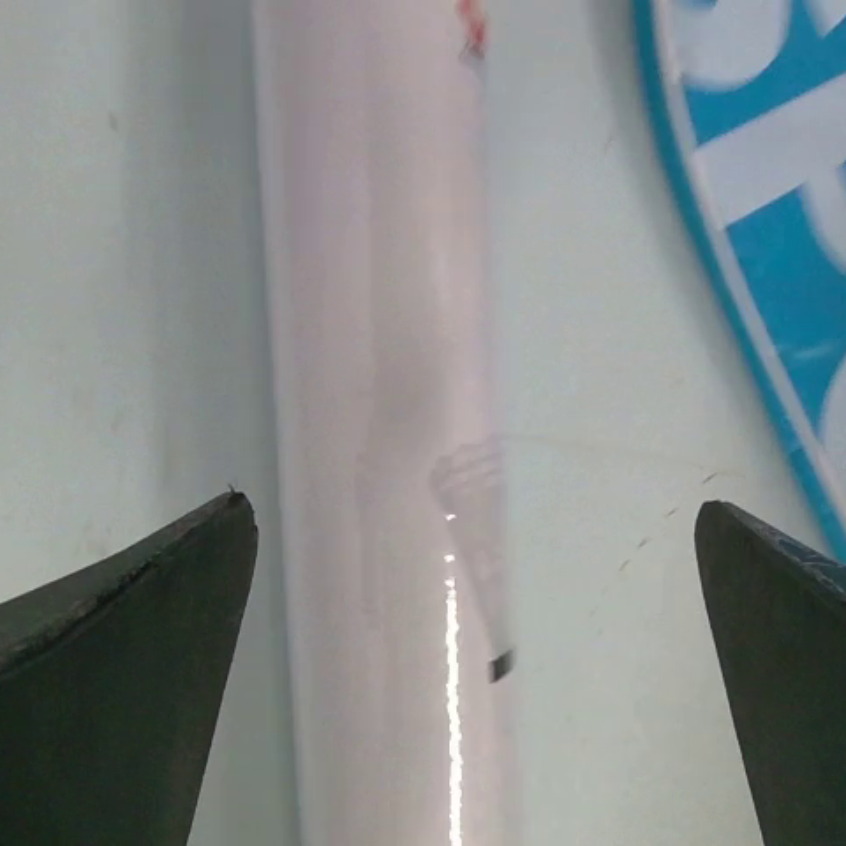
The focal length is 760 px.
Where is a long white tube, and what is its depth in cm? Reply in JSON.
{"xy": [365, 66], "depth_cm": 24.6}
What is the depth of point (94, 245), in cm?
22.7
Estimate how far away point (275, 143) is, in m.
0.24
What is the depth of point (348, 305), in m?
0.25
